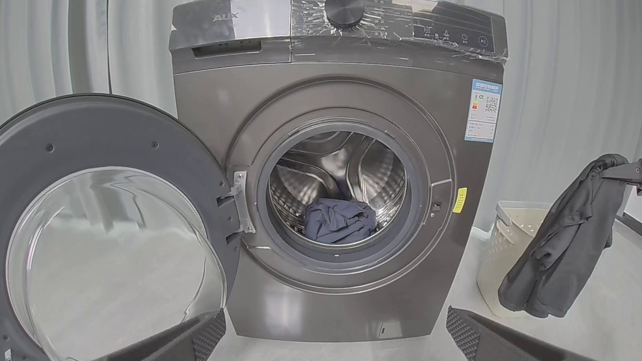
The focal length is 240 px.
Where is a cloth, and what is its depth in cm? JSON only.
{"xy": [329, 219], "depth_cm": 64.3}
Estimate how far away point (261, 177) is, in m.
0.42
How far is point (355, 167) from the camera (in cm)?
71.5
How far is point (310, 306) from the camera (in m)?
0.56
